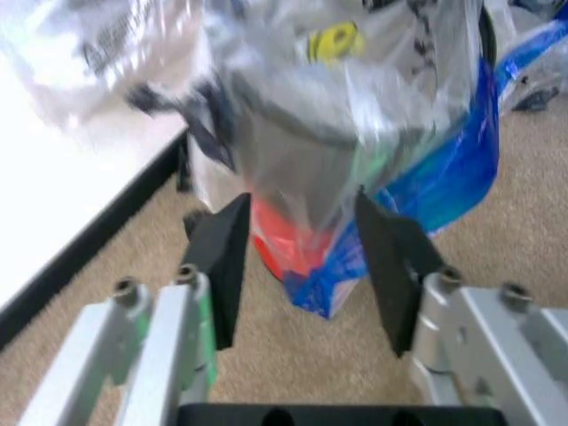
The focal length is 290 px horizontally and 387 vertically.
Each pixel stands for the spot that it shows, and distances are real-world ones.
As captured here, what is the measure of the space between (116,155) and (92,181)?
0.165 ft

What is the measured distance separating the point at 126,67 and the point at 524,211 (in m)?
0.625

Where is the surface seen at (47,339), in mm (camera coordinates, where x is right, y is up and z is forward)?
(-399, -156, 482)

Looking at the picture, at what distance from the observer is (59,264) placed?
49.7cm

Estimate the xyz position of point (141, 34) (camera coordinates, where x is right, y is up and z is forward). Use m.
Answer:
(-0.191, 0.185, 0.384)

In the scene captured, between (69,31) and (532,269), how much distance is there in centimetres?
66.9

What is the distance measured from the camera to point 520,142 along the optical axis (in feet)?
1.692

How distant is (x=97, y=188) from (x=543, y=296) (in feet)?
2.328

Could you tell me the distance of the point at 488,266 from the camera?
17.10 inches

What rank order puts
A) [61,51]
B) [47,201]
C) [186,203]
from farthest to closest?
1. [186,203]
2. [47,201]
3. [61,51]

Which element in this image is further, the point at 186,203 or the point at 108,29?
the point at 186,203

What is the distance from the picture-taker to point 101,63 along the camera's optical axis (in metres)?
0.370

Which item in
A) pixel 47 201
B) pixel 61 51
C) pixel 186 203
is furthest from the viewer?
pixel 186 203

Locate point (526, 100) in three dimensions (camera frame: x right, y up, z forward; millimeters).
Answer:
(461, 164, 540)

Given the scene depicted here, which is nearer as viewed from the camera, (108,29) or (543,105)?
(108,29)

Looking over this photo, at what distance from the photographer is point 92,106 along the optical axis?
377 mm

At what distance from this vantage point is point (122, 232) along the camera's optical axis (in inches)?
22.01

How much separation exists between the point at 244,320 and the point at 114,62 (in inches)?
13.06

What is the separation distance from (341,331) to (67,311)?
473mm

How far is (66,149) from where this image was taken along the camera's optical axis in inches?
17.19

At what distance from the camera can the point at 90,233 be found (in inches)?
20.45

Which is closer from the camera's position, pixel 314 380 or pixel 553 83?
pixel 314 380

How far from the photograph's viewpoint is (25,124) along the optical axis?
38.9cm
